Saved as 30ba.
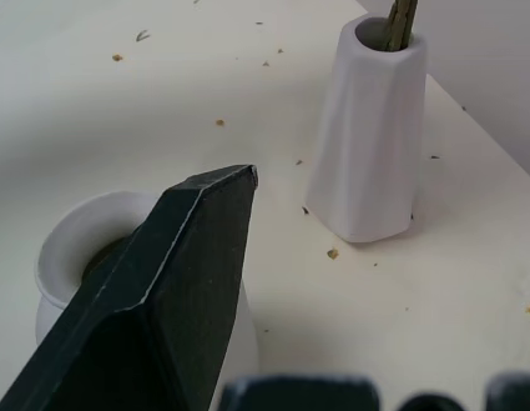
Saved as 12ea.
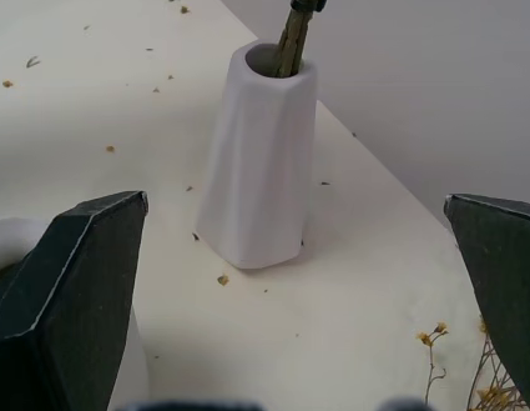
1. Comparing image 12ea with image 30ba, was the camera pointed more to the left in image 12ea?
no
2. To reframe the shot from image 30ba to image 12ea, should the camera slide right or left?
right
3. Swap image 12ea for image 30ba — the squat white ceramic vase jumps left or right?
right
